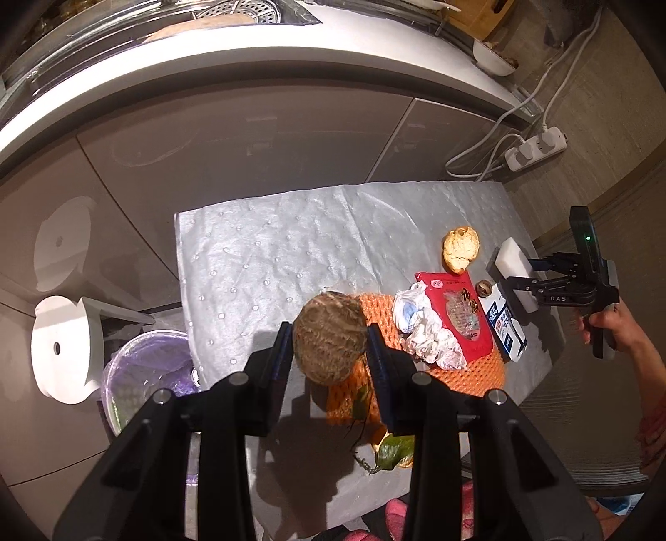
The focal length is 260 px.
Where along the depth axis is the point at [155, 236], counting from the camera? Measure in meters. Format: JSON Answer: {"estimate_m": 0.410}
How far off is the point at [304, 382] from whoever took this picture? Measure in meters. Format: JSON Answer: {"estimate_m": 0.227}
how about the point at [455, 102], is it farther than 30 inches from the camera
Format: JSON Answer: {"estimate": false}
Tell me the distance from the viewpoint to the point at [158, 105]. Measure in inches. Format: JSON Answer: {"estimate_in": 7.4}
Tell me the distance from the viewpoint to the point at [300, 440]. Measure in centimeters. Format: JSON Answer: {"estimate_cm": 20.4}
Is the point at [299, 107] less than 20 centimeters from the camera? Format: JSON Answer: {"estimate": false}
